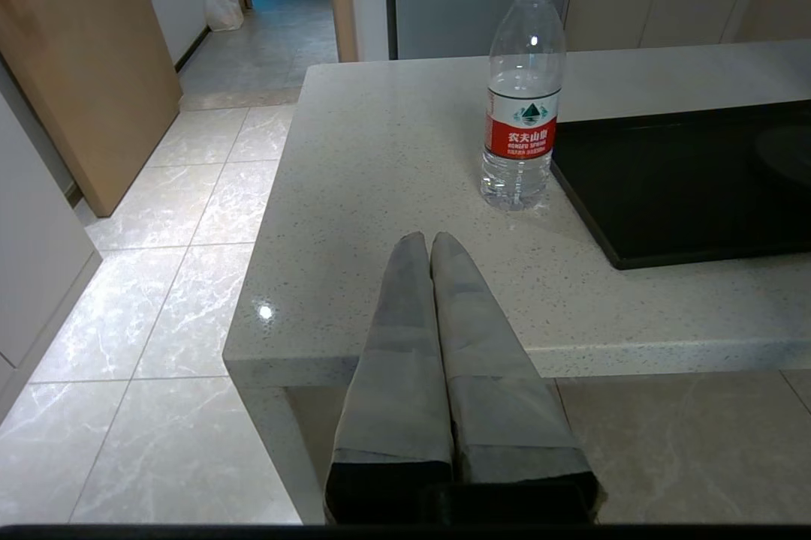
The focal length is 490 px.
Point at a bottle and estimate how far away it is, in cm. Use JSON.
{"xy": [527, 55], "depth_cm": 40.2}
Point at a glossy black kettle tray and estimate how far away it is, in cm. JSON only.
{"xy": [677, 205], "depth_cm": 49.0}
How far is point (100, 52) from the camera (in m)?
2.176
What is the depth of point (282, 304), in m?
0.417
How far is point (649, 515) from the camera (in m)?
1.043
